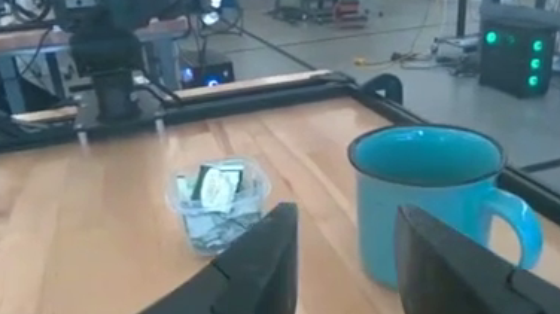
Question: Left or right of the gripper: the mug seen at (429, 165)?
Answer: Right.

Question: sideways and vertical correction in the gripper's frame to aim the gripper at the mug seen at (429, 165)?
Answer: Right by 9.6 centimeters, down by 9.5 centimeters.

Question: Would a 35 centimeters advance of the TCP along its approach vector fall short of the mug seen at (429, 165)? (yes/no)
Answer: No.

